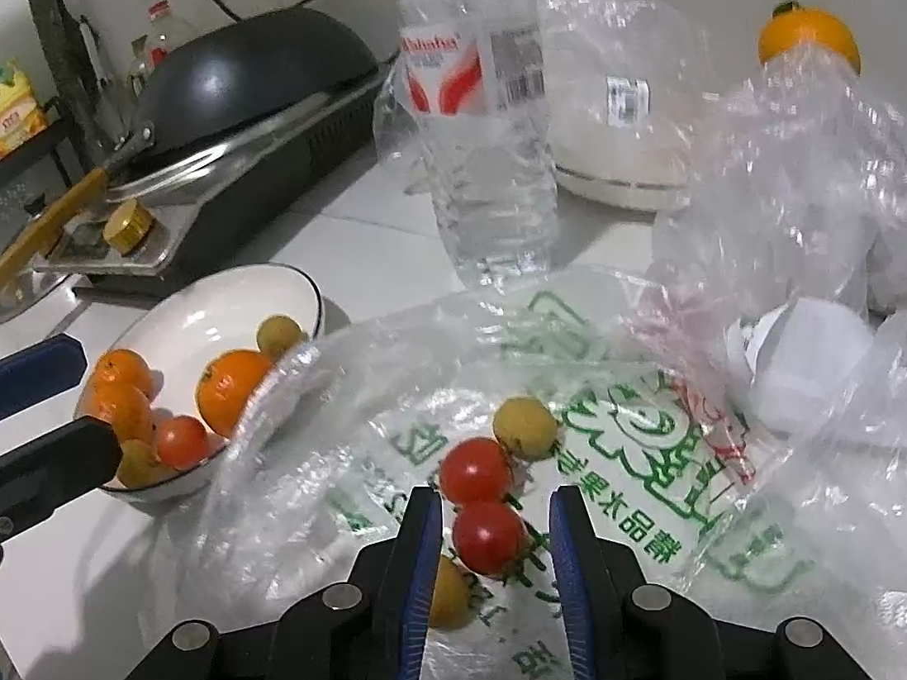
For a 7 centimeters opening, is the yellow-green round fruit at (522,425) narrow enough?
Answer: yes
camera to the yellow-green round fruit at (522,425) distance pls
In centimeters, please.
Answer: about 20.2 centimeters
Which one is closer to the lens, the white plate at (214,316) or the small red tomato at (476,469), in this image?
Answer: the small red tomato
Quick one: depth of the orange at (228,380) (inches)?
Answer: about 8.3 inches
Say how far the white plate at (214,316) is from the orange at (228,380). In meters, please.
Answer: about 0.125 meters
